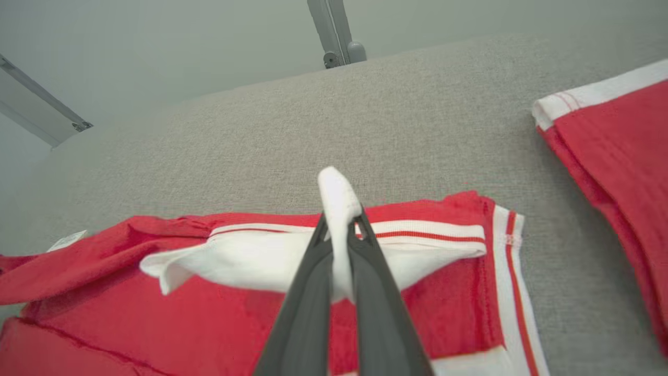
closer one? point (x=130, y=134) / point (x=159, y=202)
Tell me briefly. -> Point (x=159, y=202) is nearer the lens.
Point (x=124, y=288) is further than point (x=469, y=327) by how much? Tell me briefly. -> Close to 7.2 centimeters.
Can you tell how far point (x=349, y=161) is from the camera? Tell me briefly. -> Estimated at 20.7 centimeters.
How much distance separates the camera from point (x=46, y=186)? Tell me briefly. -> Depth: 36.5 centimeters.
Point (x=556, y=316): less than 6 centimeters from camera? Reply YES or NO. -> NO
